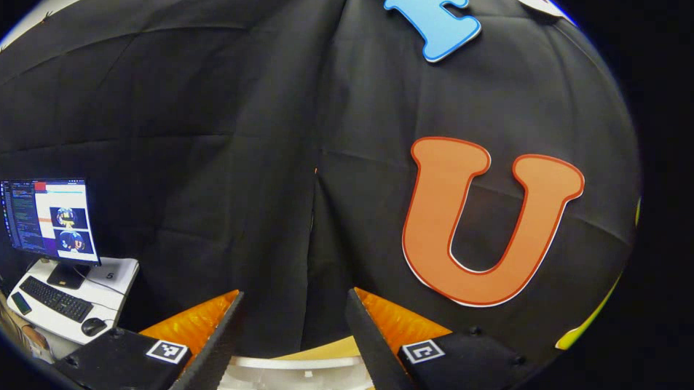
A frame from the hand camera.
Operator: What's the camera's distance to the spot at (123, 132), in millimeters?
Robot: approximately 366 mm
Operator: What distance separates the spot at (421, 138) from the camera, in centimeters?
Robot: approximately 39.9 cm
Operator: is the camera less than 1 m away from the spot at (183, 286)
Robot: yes
